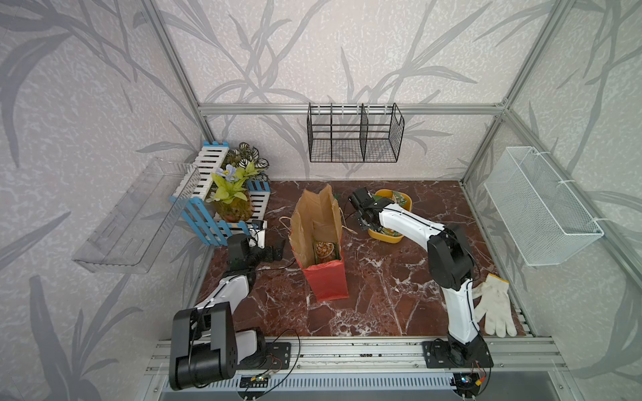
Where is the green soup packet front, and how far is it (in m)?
(325, 251), 0.959 m
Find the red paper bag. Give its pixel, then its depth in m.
(317, 229), 1.020 m
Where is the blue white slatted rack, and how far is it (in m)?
(190, 200), 0.792 m
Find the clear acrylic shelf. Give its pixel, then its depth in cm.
(132, 236), 68.5 cm
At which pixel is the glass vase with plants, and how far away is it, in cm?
(242, 162), 89.9 cm
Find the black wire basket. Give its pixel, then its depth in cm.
(336, 133), 107.8 cm
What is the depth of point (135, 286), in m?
0.700
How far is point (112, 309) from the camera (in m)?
0.625
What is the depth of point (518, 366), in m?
0.738
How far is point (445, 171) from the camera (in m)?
1.252
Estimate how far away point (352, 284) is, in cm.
89.9
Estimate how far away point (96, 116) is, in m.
0.585
